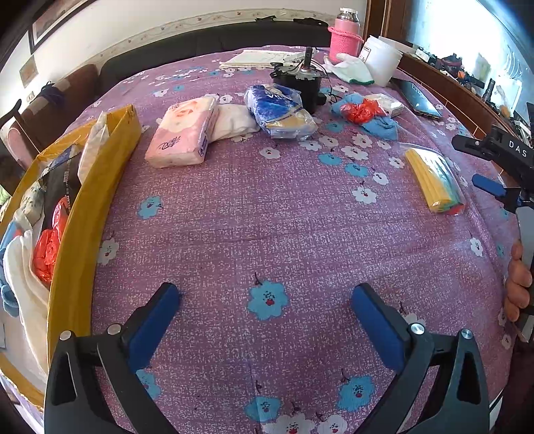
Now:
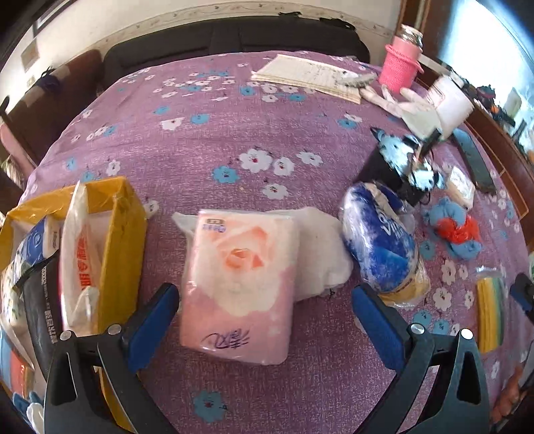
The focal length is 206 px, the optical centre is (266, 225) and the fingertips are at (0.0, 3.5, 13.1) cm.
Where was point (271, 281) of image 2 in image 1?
[195, 116]
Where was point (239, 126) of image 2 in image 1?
[203, 87]
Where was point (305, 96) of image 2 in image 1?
[256, 71]
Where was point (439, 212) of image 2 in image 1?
[340, 103]
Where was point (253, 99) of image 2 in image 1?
[217, 76]
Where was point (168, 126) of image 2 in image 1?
[159, 94]
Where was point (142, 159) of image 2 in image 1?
[141, 111]
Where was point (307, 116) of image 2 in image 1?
[251, 78]
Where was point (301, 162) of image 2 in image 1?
[237, 95]
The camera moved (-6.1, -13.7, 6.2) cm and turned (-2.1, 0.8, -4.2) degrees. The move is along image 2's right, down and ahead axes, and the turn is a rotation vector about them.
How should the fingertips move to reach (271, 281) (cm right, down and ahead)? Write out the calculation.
In image 1: (195, 116)
Lens distortion: too large to triangulate
Depth by eye: about 9.4 cm
Right of the camera = (x - centre x) * depth / focal length = (271 - 266) * 9.4 / 206 = 0.2 cm
Down from the camera = (y - centre y) * depth / focal length = (281 - 225) * 9.4 / 206 = 2.6 cm
Offset = (right, down, depth) - fingertips = (0.2, 2.6, 9.4) - (0.0, 3.5, 13.1) = (0.2, -0.9, -3.7) cm
If I closed now, would that point be between the fingertips? maybe
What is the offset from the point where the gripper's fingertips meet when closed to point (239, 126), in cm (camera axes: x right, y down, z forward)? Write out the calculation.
In image 1: (203, 87)
Lens distortion: too large to triangulate
Depth by eye: about 20.7 cm
Right of the camera: about -3.0 cm
Down from the camera: about -10.9 cm
Offset = (right, down, depth) - fingertips = (-3.0, -10.9, 20.7) - (0.0, 3.5, 13.1) = (-3.0, -14.4, 7.6) cm
If I closed now, would that point be between the fingertips? no
